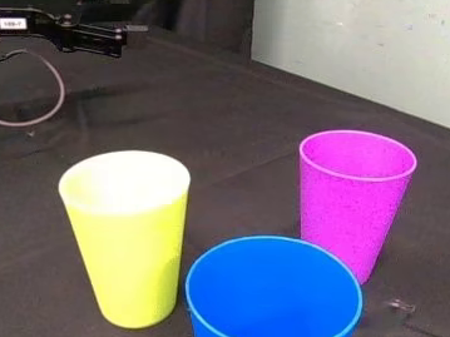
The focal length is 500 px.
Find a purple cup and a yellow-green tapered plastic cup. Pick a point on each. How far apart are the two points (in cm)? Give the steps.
Purple cup: at (364, 155), depth ~ 30.5 cm
Yellow-green tapered plastic cup: at (124, 198), depth ~ 27.5 cm
Offset across the image ~ 14.5 cm
Depth offset = 30.5 - 27.5 = 3.0 cm
Straight-line distance = sqrt(offset across the image**2 + depth offset**2) = sqrt(14.5**2 + 3.0**2) = 14.8 cm
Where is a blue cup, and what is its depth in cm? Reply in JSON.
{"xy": [275, 302], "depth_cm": 21.9}
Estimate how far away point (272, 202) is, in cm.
38.8
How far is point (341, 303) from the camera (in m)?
0.19
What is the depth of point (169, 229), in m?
0.24
